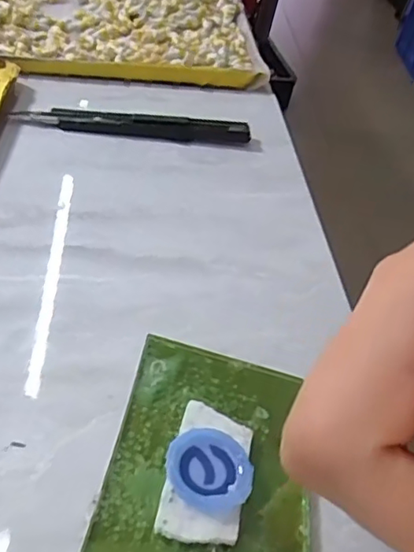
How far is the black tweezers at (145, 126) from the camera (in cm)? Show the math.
Edges: (10, 116), (250, 135)
True size across the view ≈ 14.7 cm
Size in pixels = √((250 − 10)² + (135 − 116)²) = 241 px
Focal length ≈ 550 px
Distance from the camera = focal length × true size ÷ size in pixels = 550 × 14.7 ÷ 241 = 33.5 cm
